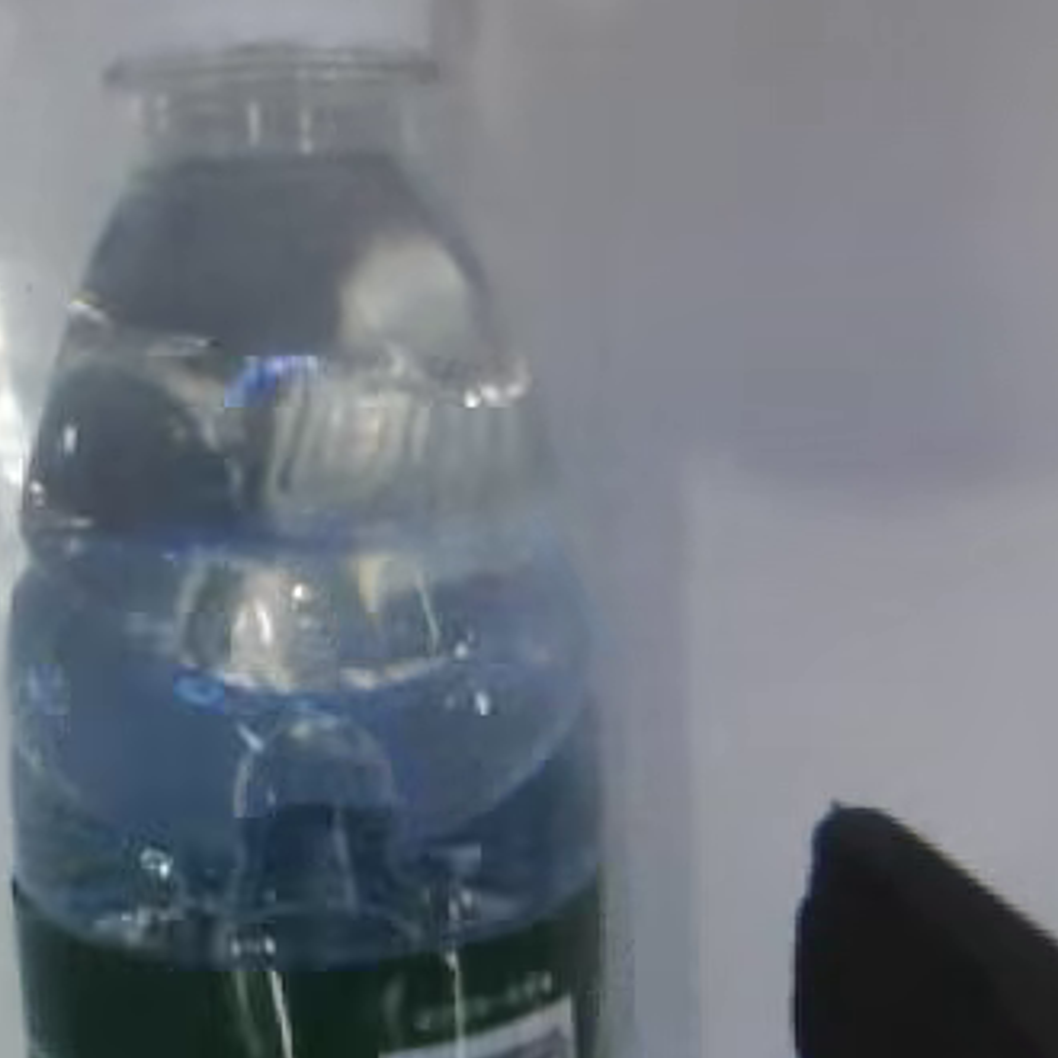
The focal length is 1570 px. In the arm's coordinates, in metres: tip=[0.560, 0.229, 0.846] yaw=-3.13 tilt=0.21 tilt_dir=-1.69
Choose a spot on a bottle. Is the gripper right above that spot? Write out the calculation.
Bottle: pixel (302, 655)
Spot straight below the gripper: (346, 813)
Error right in the picture ≈ -0.004 m
Error up in the picture ≈ 0.014 m
Picture right, in the arm's axes = (cos(yaw), sin(yaw)) = (cos(-3.13), sin(-3.13)) = (-1.000, -0.012)
Picture up, in the arm's axes = (-sin(yaw), cos(yaw)) = (0.012, -1.000)
Move = error right × picture right + error up × picture up = -0.004 × (-1.000, -0.012) + 0.014 × (0.012, -1.000) = (0.004, -0.014) m
Goal = tip + move = (0.560, 0.229) + (0.004, -0.014) = (0.564, 0.215) m
Length of the move = √(0.004² + (-0.014)²) = 0.015 m
Lined up (within 0.02 m)? 0.015 < 0.02, so yes
